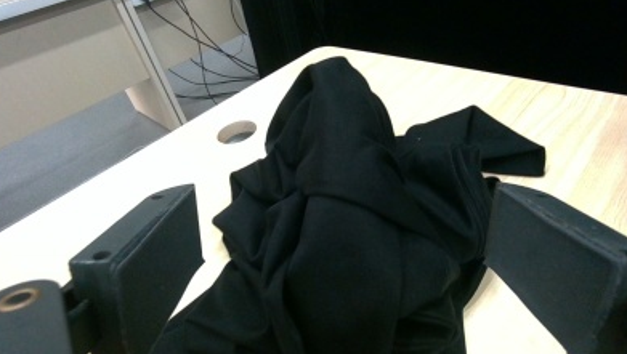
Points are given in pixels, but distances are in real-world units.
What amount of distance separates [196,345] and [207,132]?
285mm

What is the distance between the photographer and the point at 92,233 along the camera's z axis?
0.330 metres

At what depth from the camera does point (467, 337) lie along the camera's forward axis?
7.94 inches

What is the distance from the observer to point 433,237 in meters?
0.191

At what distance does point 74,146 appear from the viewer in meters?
1.883

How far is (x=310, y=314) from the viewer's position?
0.553ft

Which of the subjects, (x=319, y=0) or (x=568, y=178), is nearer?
(x=568, y=178)

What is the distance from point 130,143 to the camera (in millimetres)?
1810

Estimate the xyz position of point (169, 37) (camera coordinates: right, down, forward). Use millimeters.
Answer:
(-628, -607, 1506)

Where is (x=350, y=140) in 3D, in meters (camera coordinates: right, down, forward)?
(0.021, -0.021, 0.196)

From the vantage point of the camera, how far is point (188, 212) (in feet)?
0.298

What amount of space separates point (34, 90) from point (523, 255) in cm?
159.6

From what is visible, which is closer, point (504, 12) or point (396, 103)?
point (396, 103)

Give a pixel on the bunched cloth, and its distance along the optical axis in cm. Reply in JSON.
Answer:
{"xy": [353, 223], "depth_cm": 17.7}

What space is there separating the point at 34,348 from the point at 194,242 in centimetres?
4.8

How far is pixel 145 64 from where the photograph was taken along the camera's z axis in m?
1.478

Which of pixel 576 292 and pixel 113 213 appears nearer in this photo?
pixel 576 292

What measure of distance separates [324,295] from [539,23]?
0.965 meters
